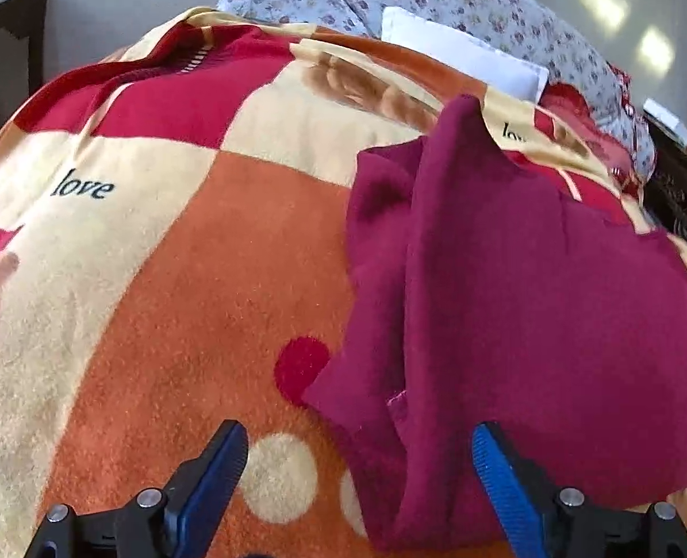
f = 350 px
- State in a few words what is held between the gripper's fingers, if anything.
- Nothing, the gripper is open
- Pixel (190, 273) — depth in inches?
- 6.2 inches
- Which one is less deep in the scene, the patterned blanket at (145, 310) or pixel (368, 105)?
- the patterned blanket at (145, 310)
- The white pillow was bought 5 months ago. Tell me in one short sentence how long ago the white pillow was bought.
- The white pillow was bought 5 months ago.
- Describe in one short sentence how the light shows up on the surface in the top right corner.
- Bright patches of light appear on the pale surface there.
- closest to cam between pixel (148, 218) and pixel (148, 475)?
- pixel (148, 475)
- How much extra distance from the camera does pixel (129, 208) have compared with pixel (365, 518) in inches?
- 2.0 inches
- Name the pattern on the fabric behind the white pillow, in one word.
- Floral
